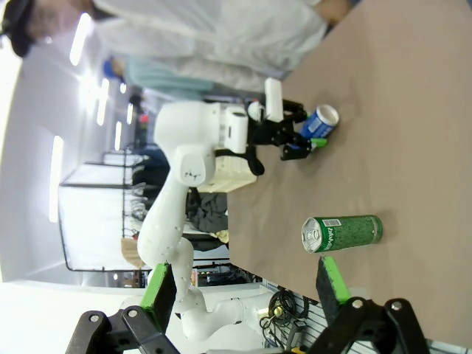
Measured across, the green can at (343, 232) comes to 0.048 m.
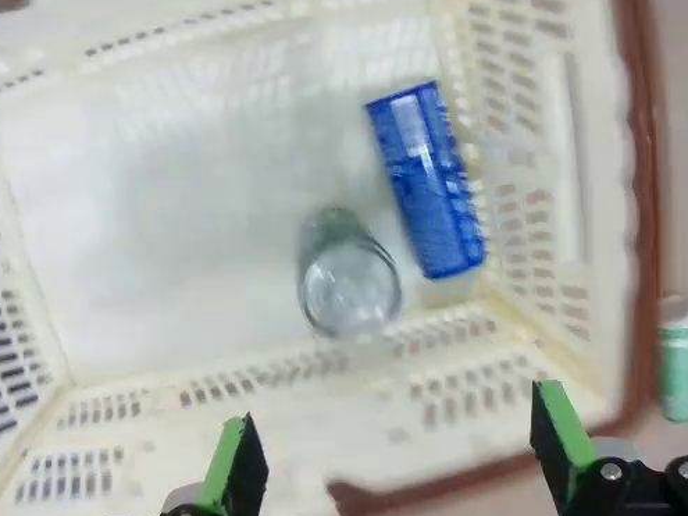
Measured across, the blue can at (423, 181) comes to 0.049 m.
